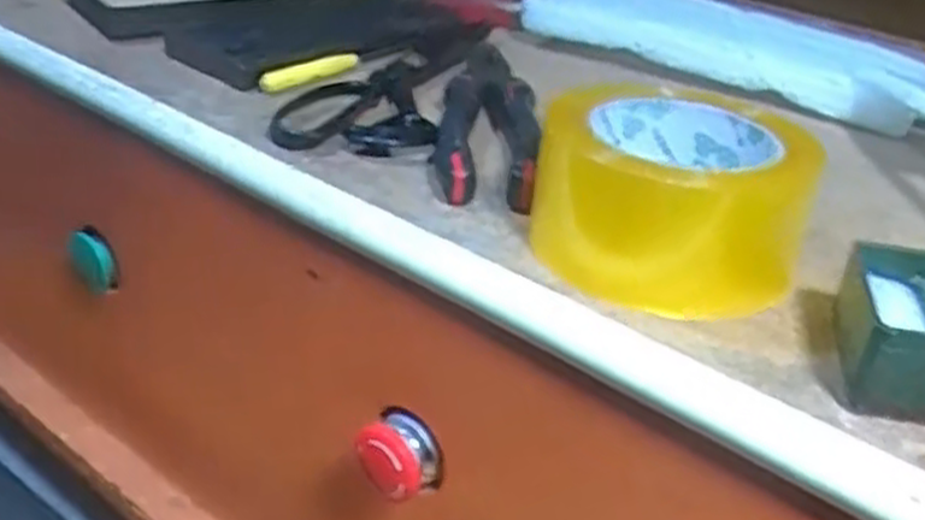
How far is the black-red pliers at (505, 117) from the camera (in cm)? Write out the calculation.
Edges: (488, 43), (466, 204)
Real span across the line of sight: about 8.9 cm
Span in pixels = sqrt((488 - 466)^2 + (204 - 43)^2) = 162 px
Focal length: about 950 px
Depth = focal length * real span / span in pixels = 950 * 8.9 / 162 = 52.2 cm
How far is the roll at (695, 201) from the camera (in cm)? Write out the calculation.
Edges: (533, 192), (816, 192)
Real span across the line of sight: about 12.5 cm
Span in pixels = 816 - 533 = 283 px
Depth = focal length * real span / span in pixels = 950 * 12.5 / 283 = 42.0 cm
